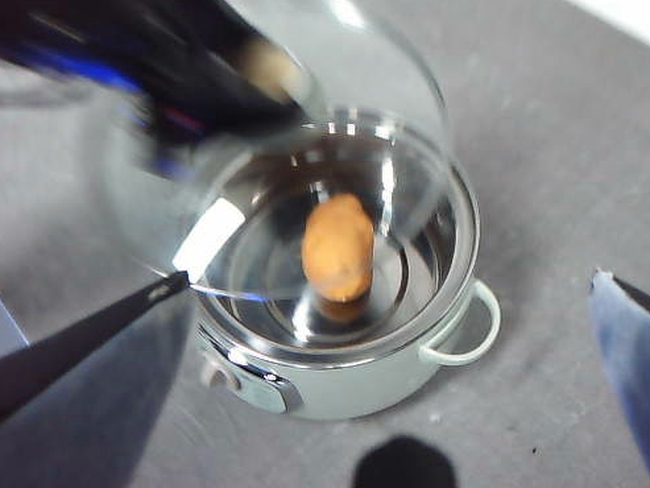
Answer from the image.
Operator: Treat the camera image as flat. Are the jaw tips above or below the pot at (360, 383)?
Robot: above
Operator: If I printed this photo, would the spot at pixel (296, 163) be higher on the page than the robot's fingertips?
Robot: yes
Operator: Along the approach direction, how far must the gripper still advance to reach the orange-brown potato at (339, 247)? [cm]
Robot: 31.9
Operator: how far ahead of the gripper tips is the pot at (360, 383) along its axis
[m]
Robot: 0.229
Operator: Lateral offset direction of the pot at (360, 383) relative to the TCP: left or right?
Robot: left
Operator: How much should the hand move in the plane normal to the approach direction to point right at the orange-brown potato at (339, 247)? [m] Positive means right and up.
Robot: [-0.045, -0.165]
